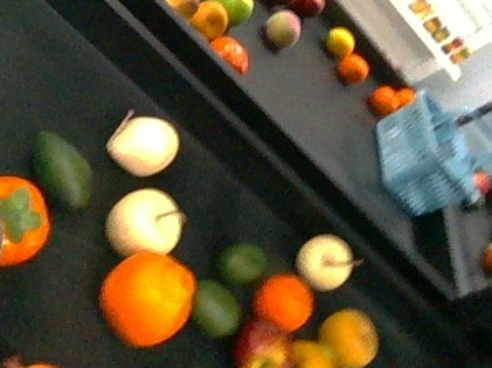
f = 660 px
<question>The orange at (x=146, y=294) is fixed in place; which horizontal direction should the pale blue basket at (x=428, y=167) be shifted to reach it?
A) left B) right</question>
<answer>A)</answer>
<question>In this wrist-camera image, is the pale blue basket at (x=428, y=167) farther from the camera than the orange at (x=146, y=294) or closer to it?
A) farther B) closer</question>
<answer>A)</answer>
<question>In screen terms, is the orange at (x=146, y=294) up or down from the pale blue basket at (x=428, y=167)?
A) up B) down</question>
<answer>B)</answer>
<question>Is the orange at (x=146, y=294) under 4.1cm wide?
A) Yes B) No</question>
<answer>B)</answer>
